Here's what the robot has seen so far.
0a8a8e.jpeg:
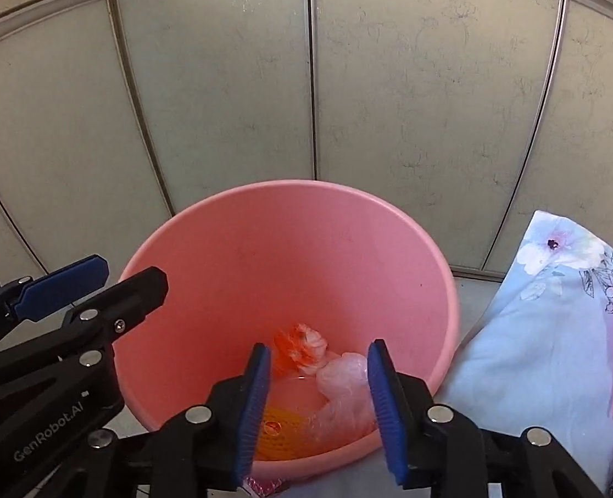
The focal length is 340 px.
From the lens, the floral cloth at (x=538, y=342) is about 0.169 meters away.
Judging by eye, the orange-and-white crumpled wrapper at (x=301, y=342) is 0.369 meters from the camera.
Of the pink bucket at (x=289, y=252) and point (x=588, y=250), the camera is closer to point (x=588, y=250).
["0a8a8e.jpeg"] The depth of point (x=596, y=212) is 0.522 meters.
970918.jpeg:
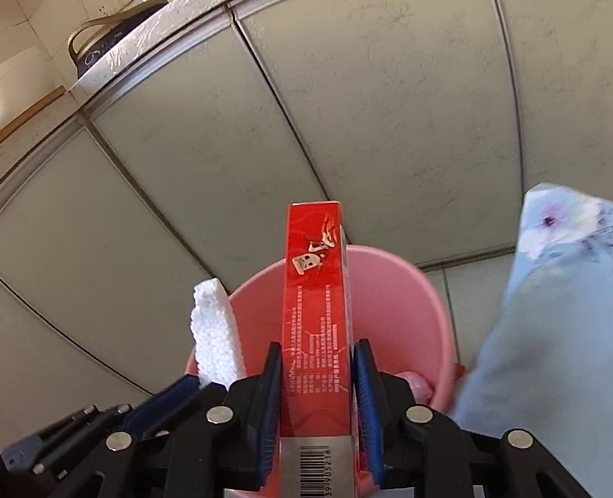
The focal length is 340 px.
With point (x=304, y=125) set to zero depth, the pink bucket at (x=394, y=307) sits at -0.257 meters.
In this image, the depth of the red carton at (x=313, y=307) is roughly 0.125 meters.
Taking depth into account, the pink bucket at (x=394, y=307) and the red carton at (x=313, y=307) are 0.200 meters apart.
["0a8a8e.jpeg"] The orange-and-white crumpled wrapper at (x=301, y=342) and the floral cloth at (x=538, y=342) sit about 0.254 meters from each other.
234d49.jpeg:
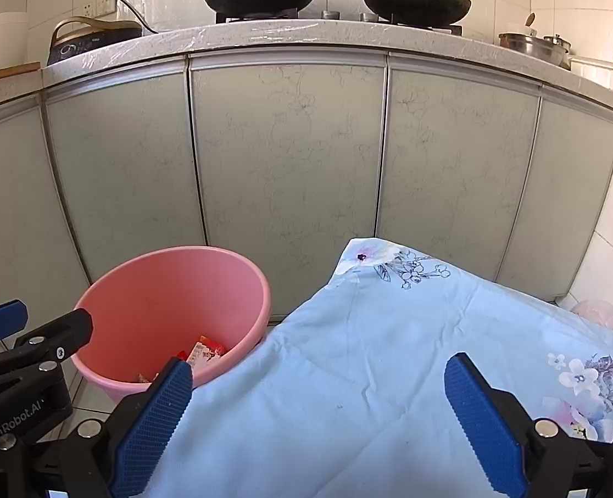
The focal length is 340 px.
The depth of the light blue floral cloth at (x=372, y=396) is 0.243 meters.
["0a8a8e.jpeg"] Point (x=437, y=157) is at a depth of 0.567 meters.
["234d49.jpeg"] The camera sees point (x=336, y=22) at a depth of 0.532 meters.
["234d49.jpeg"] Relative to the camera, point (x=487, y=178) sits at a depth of 0.720 meters.
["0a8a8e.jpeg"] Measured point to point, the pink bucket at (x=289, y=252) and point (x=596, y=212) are 0.671 meters apart.
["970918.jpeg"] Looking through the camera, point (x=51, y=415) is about 0.375 meters away.
